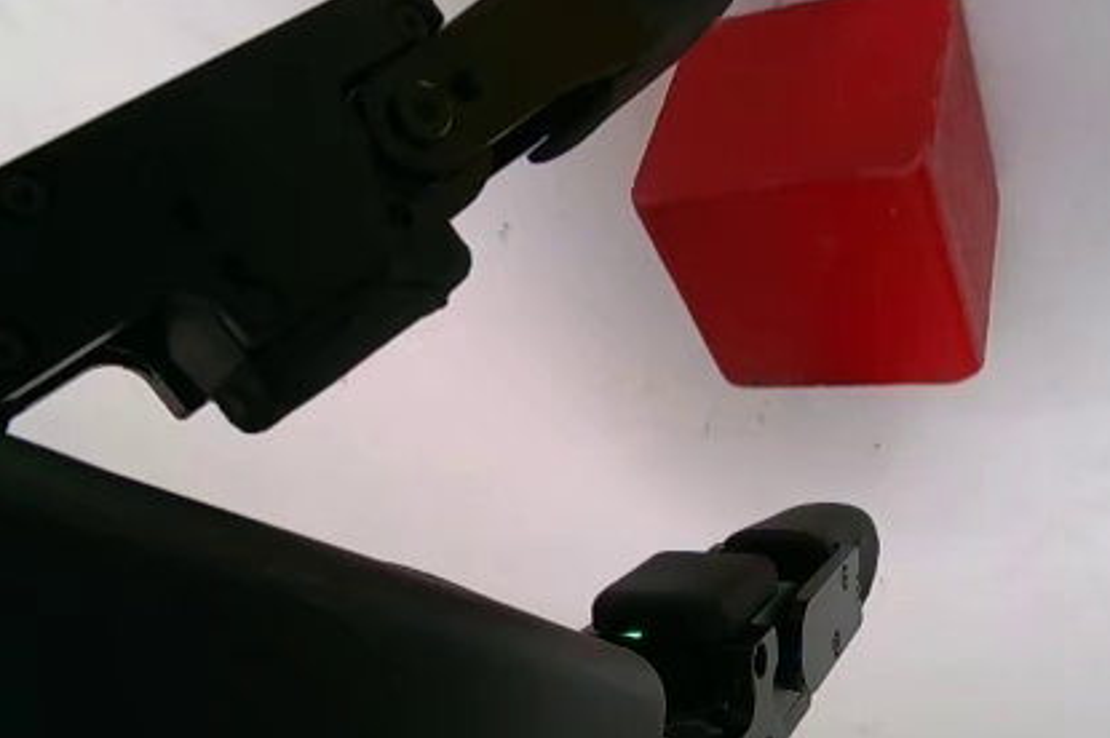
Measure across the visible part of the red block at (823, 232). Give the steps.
Actual size ≈ 6.7 cm
Edge pixels: (783, 7), (850, 383)
Size in the image = √((850 − 783)² + (383 − 7)²) = 382 px
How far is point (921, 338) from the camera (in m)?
0.176
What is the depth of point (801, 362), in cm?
19.0
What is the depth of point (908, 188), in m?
0.152
